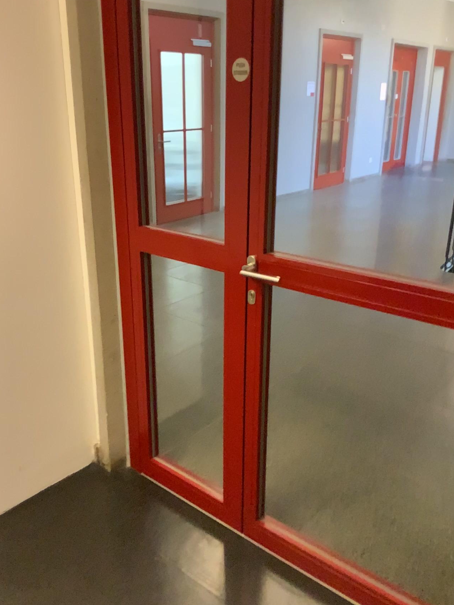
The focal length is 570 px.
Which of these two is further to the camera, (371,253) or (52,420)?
(371,253)

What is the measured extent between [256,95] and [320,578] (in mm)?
1528

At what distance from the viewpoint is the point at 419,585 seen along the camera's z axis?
1.92 m

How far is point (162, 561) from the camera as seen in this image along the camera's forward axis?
6.46ft

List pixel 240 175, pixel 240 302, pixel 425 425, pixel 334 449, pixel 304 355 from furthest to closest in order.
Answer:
pixel 304 355 > pixel 425 425 > pixel 334 449 > pixel 240 302 > pixel 240 175

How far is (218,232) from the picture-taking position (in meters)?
1.81

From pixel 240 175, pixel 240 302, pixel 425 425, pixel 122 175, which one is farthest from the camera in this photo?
pixel 425 425

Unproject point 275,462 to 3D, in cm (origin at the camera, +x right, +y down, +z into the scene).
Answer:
(22, 72, 256)

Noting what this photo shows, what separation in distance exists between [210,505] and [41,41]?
1768mm

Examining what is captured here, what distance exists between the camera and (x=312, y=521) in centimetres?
219

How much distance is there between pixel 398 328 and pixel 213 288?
1699mm

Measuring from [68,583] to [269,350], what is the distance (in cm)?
208

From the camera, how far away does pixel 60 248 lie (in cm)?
215

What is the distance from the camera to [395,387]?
3212 mm

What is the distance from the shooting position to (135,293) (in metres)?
2.12

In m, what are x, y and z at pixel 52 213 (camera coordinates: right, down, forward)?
(-0.64, -0.33, 2.08)

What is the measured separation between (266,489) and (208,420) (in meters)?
0.59

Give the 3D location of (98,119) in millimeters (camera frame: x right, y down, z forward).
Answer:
(-449, -637, 1966)

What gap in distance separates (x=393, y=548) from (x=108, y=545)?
3.39 feet

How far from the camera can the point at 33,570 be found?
193cm

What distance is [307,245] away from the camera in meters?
4.70
